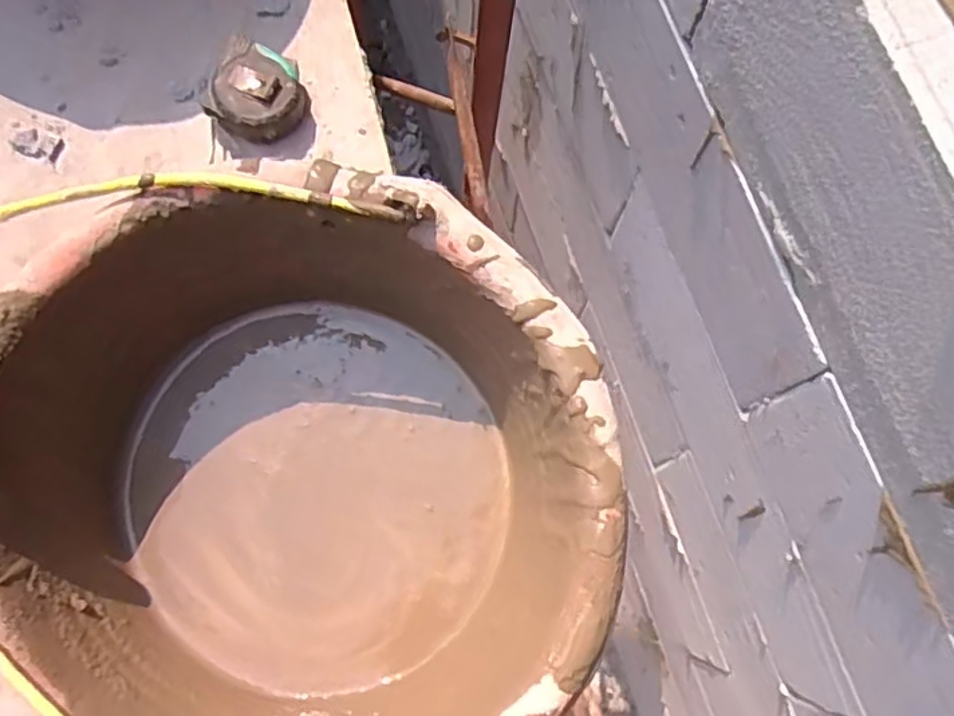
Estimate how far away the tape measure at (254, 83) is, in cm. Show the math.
Opposite edges: (213, 71), (303, 119)
True span ~ 7.4 cm
Apparent span = sqrt((303 - 213)**2 + (119 - 71)**2) = 102 px
Focal length ~ 750 px
Distance = focal length * true span / apparent span = 750 * 7.4 / 102 = 54.4 cm
